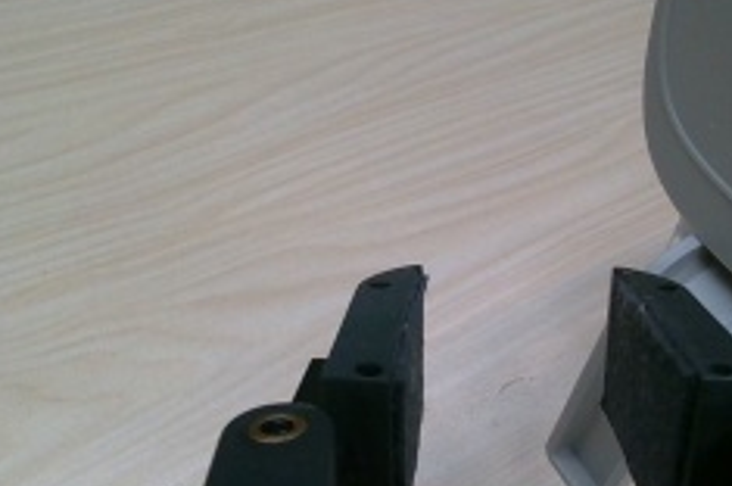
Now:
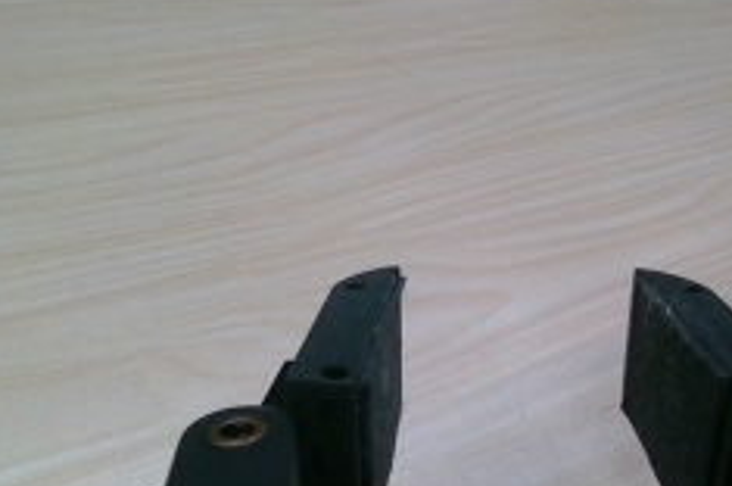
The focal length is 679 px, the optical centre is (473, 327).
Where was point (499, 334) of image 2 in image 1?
hidden
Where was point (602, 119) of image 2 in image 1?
[502, 67]
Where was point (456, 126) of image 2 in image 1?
[340, 89]
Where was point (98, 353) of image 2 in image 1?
out of view
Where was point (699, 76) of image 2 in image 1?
[607, 9]
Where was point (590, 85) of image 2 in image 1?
[488, 30]
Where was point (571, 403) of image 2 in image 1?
[468, 384]
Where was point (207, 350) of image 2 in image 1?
[57, 371]
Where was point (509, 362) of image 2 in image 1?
hidden
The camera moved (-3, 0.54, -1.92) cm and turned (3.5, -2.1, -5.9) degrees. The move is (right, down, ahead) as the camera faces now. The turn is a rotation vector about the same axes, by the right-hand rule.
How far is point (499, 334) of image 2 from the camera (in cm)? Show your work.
Match in image 1: hidden, so can't triangulate
Depth: about 24.7 cm
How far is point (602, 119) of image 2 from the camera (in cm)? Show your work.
Match in image 1: (502, 67)
Lens distortion: small
With the camera's turn undone = (502, 67) rotated by (-3.5, 2.1, 5.9) degrees = (550, 118)
Shift in x = 550 - 602 = -52 px
Pixels from centre = 550 - 473 = 77 px
Depth = (focal length * move right - pixels from centre * move ahead) / shift = (679 * (-3) - 77 * (-1.92)) / (-52) = (-2037 - (-147.84)) / (-52) = -1889.16 / (-52) = 36.3 cm
